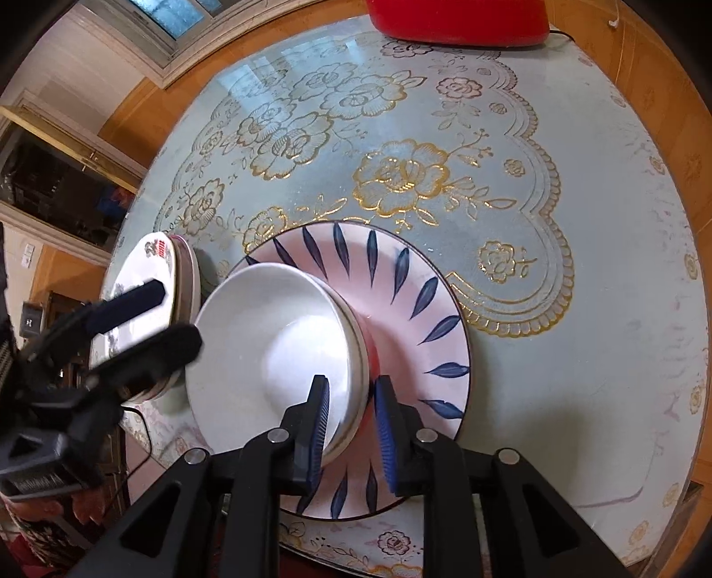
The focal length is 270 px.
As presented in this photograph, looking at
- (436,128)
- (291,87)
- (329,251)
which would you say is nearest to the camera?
(329,251)

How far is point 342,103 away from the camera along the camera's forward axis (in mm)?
274

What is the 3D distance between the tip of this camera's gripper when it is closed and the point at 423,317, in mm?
53

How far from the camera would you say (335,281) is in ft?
0.630

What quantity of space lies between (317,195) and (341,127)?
10.1 centimetres

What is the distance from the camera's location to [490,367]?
0.534ft

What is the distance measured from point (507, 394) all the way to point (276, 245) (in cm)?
18.4

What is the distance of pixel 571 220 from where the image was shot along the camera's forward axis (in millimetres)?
157

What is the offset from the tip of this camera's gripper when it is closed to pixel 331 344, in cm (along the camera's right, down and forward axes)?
(-1.2, -1.7, 2.3)

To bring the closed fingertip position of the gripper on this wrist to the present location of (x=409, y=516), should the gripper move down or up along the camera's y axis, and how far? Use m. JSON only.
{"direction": "down", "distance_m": 0.115}

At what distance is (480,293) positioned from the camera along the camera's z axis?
17.5 centimetres

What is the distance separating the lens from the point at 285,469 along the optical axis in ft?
0.222

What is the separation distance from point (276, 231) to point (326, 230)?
4.32 inches

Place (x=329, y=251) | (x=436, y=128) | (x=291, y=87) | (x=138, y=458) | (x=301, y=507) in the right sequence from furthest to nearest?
(x=291, y=87)
(x=138, y=458)
(x=436, y=128)
(x=329, y=251)
(x=301, y=507)

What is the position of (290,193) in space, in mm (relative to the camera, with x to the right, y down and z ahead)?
(-62, -118, 259)

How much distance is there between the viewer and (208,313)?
146 mm

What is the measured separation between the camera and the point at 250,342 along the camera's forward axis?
0.166 metres

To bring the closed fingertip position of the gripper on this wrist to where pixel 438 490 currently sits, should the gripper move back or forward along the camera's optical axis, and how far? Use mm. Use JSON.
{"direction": "back", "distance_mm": 73}

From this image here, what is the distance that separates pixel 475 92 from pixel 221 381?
1.218ft

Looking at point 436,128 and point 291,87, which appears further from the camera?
point 291,87

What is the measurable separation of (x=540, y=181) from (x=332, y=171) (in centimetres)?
19.7

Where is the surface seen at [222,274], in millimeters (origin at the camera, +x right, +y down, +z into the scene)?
(-137, -37, 267)

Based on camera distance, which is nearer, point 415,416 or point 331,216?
point 415,416

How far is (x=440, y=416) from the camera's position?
123mm

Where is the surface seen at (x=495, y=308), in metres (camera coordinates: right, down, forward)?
(0.099, 0.000, 0.170)

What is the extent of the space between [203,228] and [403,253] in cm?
27.9

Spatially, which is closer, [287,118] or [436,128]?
[436,128]
